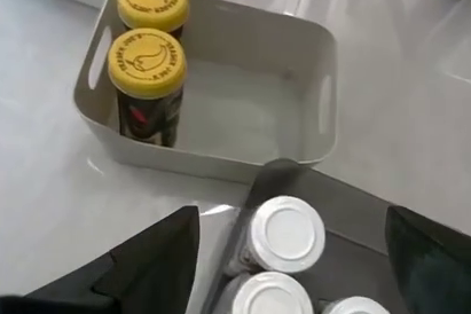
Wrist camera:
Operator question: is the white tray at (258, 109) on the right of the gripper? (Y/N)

N

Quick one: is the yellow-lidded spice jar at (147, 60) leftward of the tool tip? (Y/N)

Y

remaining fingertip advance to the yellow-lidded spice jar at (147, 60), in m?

~0.151 m

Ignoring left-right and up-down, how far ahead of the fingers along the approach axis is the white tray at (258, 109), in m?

~0.271 m

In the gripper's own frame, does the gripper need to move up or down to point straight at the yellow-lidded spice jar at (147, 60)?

up

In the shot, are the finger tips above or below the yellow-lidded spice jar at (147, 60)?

below

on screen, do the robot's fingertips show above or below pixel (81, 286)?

above

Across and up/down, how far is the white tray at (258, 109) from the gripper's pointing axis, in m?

0.016 m to the left, then 0.024 m down

